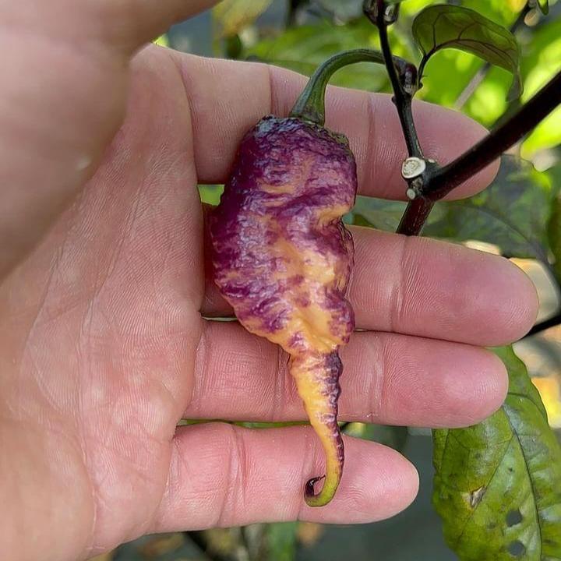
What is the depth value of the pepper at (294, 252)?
226 millimeters

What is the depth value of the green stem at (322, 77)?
235 millimeters

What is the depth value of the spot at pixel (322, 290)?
227 millimeters

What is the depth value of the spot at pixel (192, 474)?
256 millimeters

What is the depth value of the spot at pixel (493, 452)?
258 millimeters

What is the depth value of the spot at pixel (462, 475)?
256 millimeters

